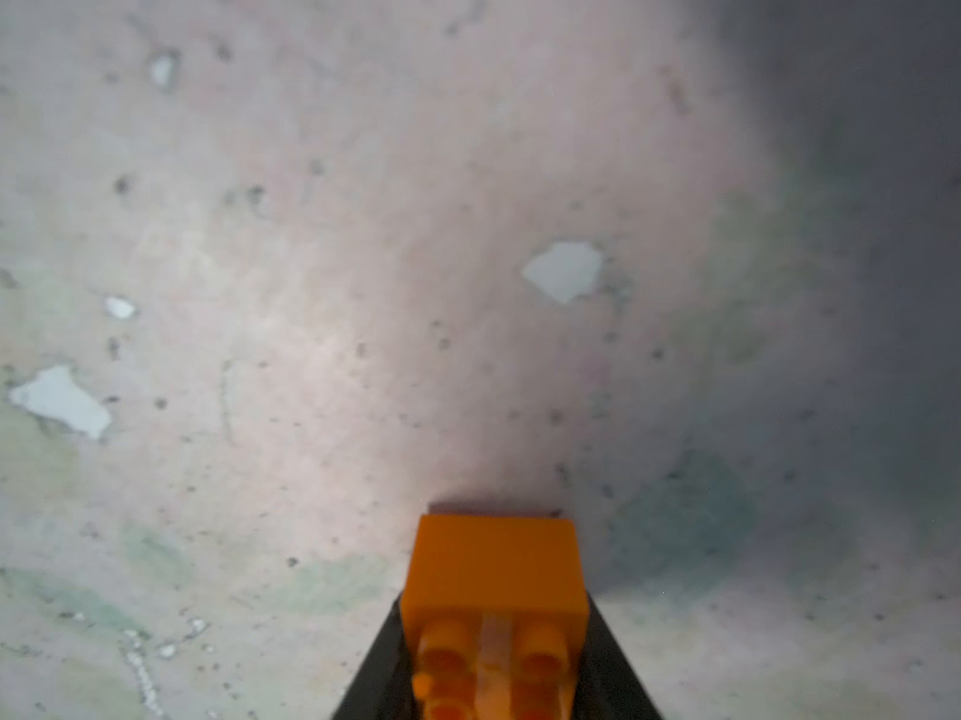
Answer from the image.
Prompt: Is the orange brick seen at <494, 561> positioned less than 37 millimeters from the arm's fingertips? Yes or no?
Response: yes

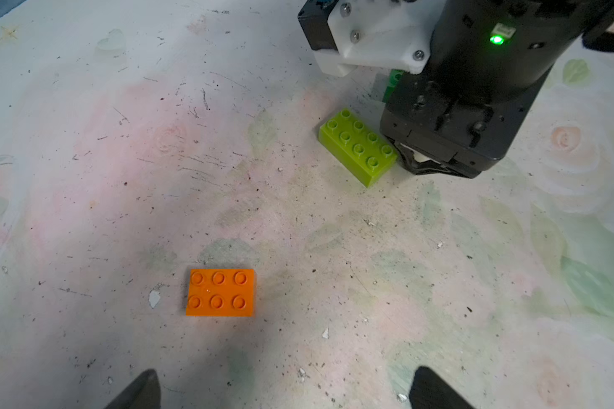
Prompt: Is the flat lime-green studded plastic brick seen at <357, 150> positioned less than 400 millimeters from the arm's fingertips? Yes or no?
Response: yes

